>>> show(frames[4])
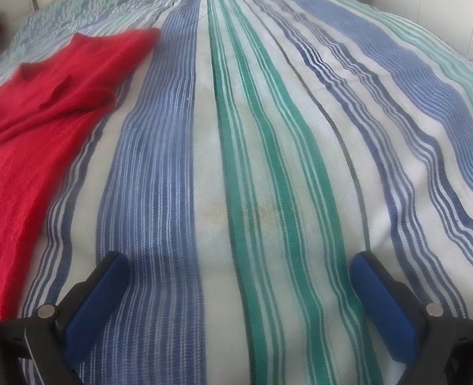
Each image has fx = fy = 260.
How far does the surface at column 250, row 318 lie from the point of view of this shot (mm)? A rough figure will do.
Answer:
78
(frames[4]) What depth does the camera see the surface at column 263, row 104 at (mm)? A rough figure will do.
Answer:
157
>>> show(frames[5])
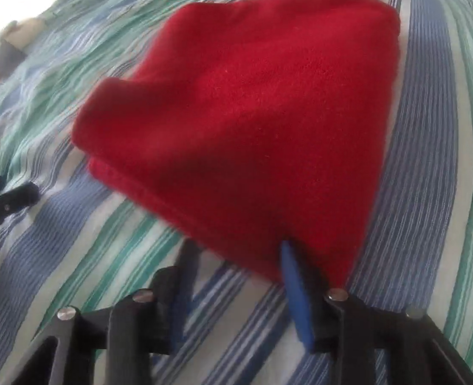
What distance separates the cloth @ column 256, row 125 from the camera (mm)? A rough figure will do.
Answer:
115
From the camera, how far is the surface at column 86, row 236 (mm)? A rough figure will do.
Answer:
129
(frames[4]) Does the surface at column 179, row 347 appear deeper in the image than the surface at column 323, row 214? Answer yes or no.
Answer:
No
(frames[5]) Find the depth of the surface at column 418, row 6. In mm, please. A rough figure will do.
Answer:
209
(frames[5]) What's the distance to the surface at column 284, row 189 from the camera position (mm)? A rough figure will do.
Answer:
109
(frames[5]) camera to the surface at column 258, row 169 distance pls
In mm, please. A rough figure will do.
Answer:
111
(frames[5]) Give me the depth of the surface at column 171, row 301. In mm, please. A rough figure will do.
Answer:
78
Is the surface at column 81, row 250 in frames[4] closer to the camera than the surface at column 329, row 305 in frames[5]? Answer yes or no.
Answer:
No
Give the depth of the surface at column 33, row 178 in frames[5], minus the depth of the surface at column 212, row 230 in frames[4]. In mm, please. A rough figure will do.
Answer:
61
